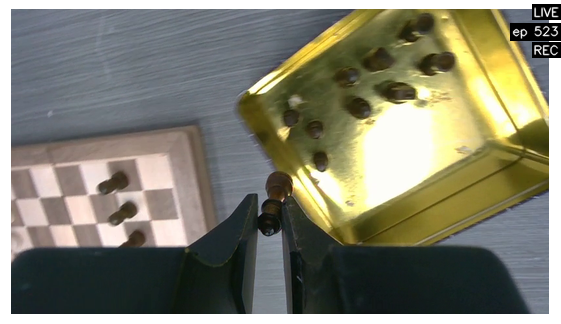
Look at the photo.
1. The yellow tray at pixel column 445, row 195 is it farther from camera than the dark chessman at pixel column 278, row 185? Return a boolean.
True
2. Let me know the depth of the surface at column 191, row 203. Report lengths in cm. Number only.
25.8
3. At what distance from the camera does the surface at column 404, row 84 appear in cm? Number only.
20.7
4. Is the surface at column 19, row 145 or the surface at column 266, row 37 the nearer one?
surface at column 266, row 37
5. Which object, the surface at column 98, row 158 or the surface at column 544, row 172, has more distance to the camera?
surface at column 98, row 158
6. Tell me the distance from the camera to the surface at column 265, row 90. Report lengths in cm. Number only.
24.5
